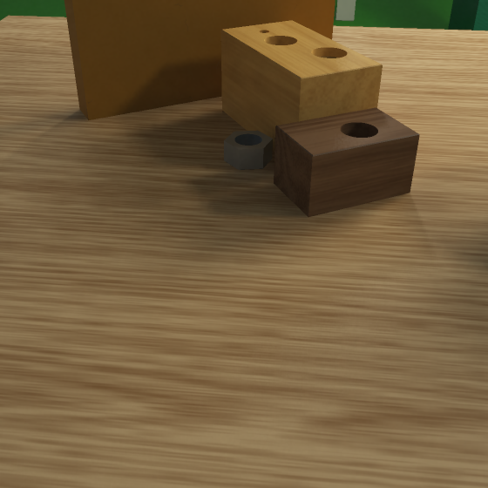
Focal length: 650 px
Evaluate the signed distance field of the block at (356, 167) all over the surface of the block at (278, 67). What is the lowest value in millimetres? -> 8 mm
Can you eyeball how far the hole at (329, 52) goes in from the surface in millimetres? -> 6 mm
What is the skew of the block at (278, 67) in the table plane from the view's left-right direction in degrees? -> 64°
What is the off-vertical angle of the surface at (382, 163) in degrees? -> 0°
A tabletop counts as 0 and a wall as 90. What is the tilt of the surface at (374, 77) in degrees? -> 90°
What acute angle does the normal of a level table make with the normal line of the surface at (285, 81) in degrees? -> 90°
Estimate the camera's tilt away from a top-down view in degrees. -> 56°
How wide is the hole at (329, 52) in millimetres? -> 22 mm
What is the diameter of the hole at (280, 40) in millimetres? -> 21 mm
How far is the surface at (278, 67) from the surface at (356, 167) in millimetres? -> 81 mm
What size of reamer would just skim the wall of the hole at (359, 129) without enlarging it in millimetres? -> 20 mm
